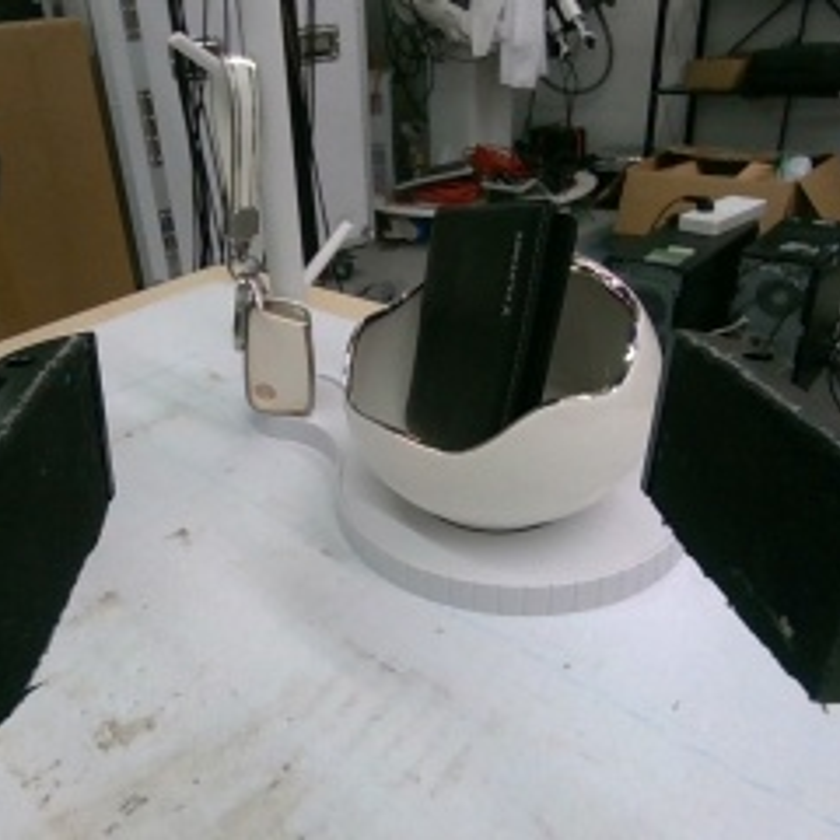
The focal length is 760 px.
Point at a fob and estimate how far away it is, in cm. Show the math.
Position in the image: (278, 351)
Endpoints: (280, 299), (280, 414)
Span in pixels = 414 - 299 = 115 px
Real span ≈ 6.7 cm
Depth = focal length × real span / span in pixels = 760 × 6.7 / 115 = 44.3 cm
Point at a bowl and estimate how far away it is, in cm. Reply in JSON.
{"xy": [502, 442], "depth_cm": 27.5}
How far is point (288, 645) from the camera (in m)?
0.300
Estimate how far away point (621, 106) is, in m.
3.017
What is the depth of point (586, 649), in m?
0.283
